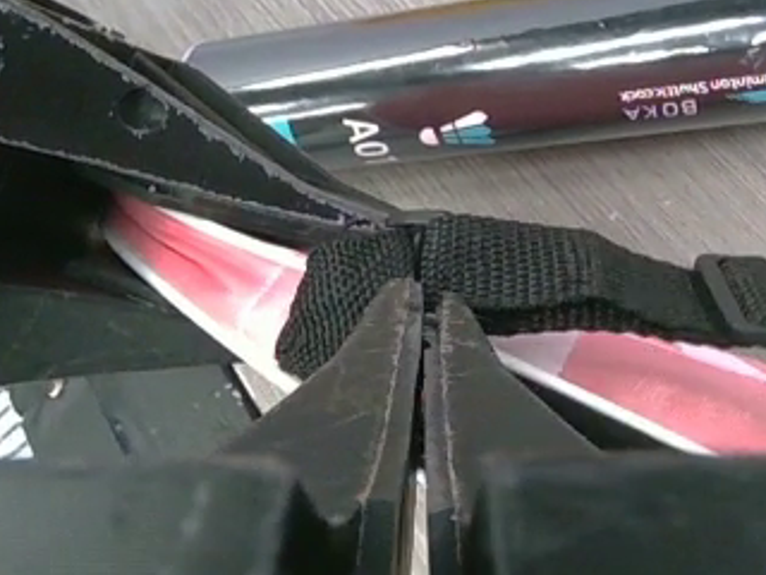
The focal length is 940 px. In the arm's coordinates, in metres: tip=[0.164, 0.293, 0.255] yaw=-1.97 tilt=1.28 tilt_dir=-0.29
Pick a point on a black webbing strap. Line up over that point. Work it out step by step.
Black webbing strap: at (532, 279)
Going straight down, the gripper lands at: (419, 313)
Gap right in the picture ≈ 0.017 m
Gap up in the picture ≈ 0.006 m
Picture right, in the arm's axes = (cos(yaw), sin(yaw)) = (cos(-1.97), sin(-1.97)) = (-0.389, -0.921)
Picture up, in the arm's axes = (-sin(yaw), cos(yaw)) = (0.921, -0.389)
Move = gap right · picture right + gap up · picture up = 0.017 · (-0.389, -0.921) + 0.006 · (0.921, -0.389) = (-0.001, -0.018) m
Goal = tip + move = (0.164, 0.293) + (-0.001, -0.018) = (0.163, 0.275) m
Distance to move = √((-0.001)² + (-0.018)²) = 0.018 m
Lined up already (within 0.02 m)? 0.018 < 0.02, so yes
